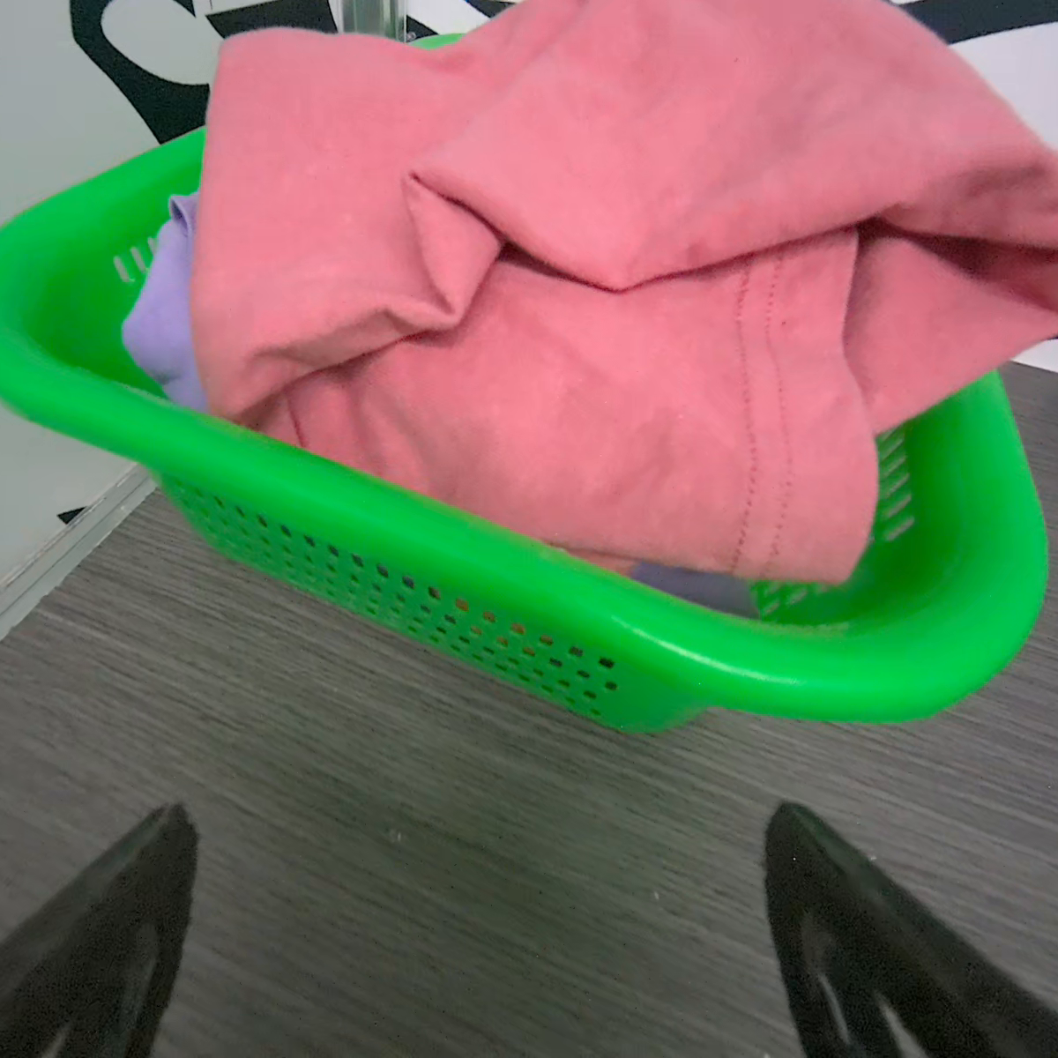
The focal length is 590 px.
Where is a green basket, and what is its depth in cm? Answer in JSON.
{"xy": [430, 540], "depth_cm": 10.6}
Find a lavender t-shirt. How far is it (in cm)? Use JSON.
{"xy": [163, 311], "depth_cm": 15.5}
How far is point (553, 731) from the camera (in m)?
0.185
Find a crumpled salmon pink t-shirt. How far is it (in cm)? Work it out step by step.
Pixel: (567, 302)
Opposite edges: (215, 81), (982, 375)
Size in the image = sqrt((982 - 215)**2 + (375 - 81)**2) = 821 px
Real size ~ 20.8 cm
Distance = focal length * real size / size in the image = 590 * 20.8 / 821 = 14.9 cm
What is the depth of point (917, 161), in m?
0.127
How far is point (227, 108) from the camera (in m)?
0.164
